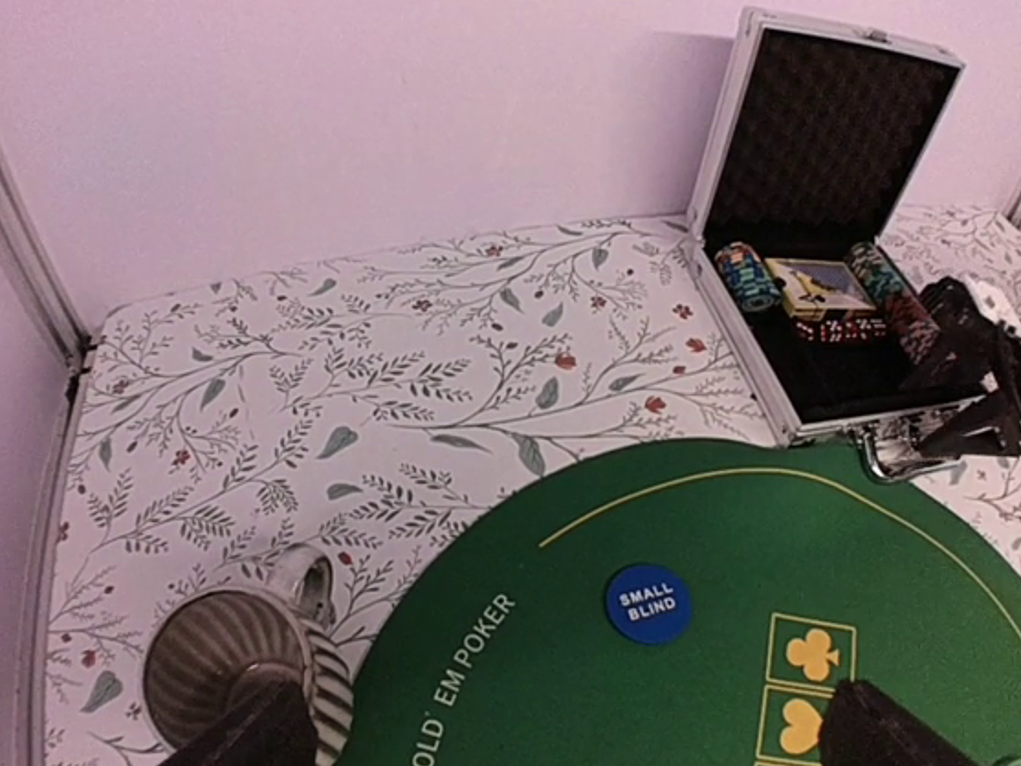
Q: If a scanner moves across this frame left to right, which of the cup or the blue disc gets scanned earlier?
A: The cup
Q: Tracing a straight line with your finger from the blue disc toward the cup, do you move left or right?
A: Left
